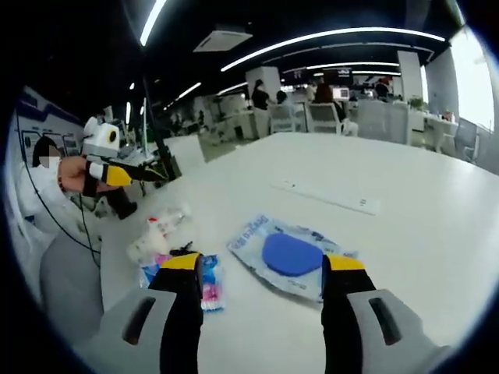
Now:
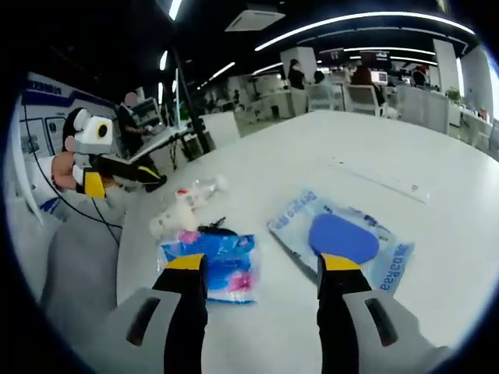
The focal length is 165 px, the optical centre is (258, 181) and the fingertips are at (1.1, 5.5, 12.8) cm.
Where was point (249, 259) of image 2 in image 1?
[214, 274]
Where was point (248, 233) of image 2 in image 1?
[212, 253]
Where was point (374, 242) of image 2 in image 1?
[320, 254]
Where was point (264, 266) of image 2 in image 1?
[227, 280]
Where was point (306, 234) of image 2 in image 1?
[260, 251]
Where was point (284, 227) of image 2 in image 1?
[241, 247]
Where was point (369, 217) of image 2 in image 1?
[316, 233]
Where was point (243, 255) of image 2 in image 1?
[209, 271]
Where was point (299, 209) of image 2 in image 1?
[254, 231]
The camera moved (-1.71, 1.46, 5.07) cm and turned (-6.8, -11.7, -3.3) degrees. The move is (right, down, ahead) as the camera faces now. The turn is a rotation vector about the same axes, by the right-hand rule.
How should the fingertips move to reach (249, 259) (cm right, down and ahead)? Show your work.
Match in image 1: (214, 274)
Lens distortion: too large to triangulate
Estimated depth: about 17.7 cm
Right of the camera: about -1.0 cm
Down from the camera: about 9.2 cm
From the fingertips = (right, down, depth) - fingertips = (-1.0, 9.2, 17.7) - (1.1, 5.5, 12.8) = (-2.1, 3.7, 4.9) cm
Between the fingers? no
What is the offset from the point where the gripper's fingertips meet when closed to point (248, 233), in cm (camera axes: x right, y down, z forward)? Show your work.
Match in image 1: (212, 253)
Lens distortion: small
With the camera's turn undone = (212, 253) rotated by (6.8, 11.7, 3.3) degrees = (245, 227)
Disparity in y = 227 - 233 = -6 px, too small to triangulate
Estimated depth: about 26.7 cm
Right of the camera: about -1.7 cm
Down from the camera: about 8.7 cm
From the fingertips = (right, down, depth) - fingertips = (-1.7, 8.7, 26.7) - (1.1, 5.5, 12.8) = (-2.8, 3.2, 13.9) cm
Between the fingers? no
